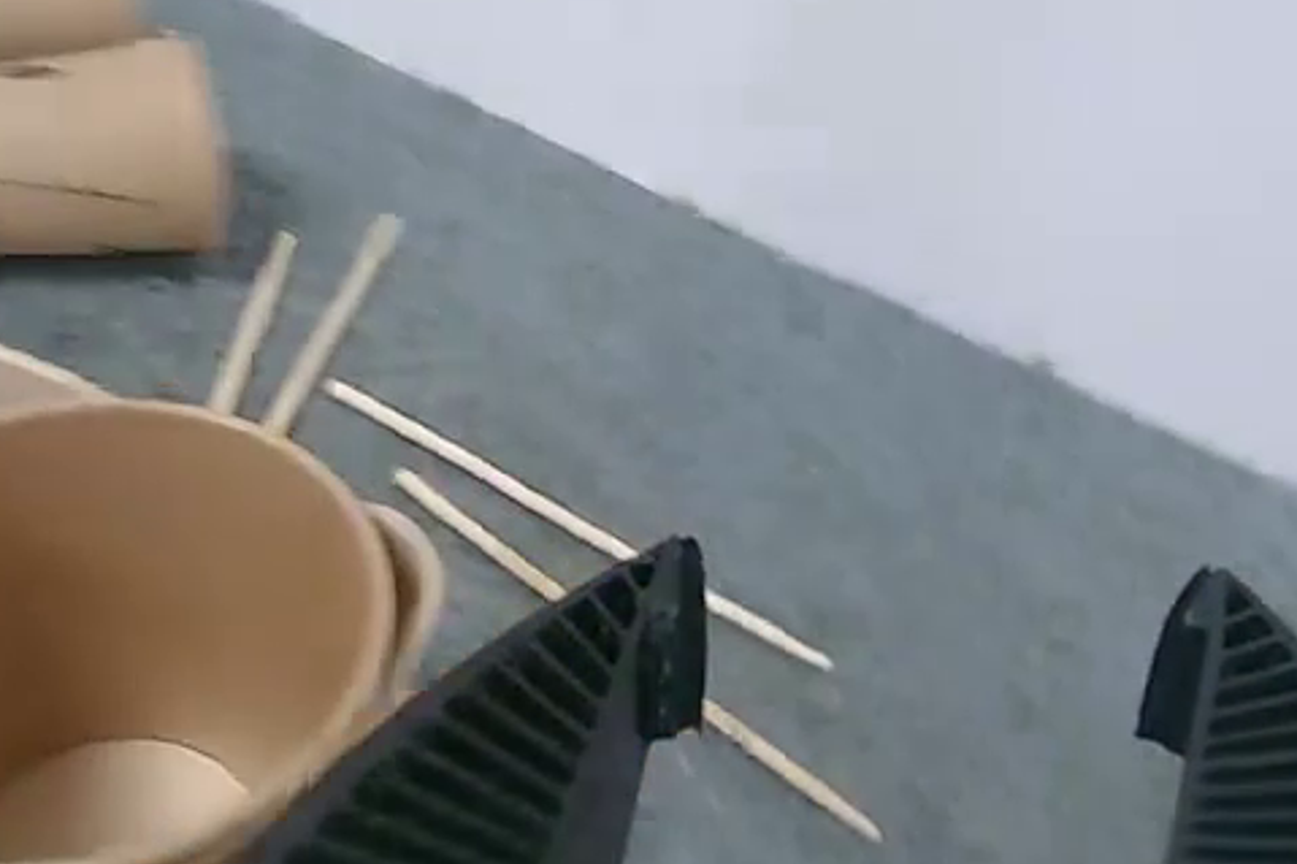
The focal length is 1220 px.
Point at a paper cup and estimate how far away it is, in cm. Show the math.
Location: (90, 153)
Opposite edges: (69, 57), (75, 252)
Size in pixels = sqrt((75 - 69)**2 + (252 - 57)**2) = 195 px
True size ~ 6.3 cm
Depth = focal length * true size / size in pixels = 1220 * 6.3 / 195 = 39.4 cm
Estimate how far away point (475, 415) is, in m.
0.43
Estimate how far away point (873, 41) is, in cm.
52.8
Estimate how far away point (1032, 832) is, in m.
0.39
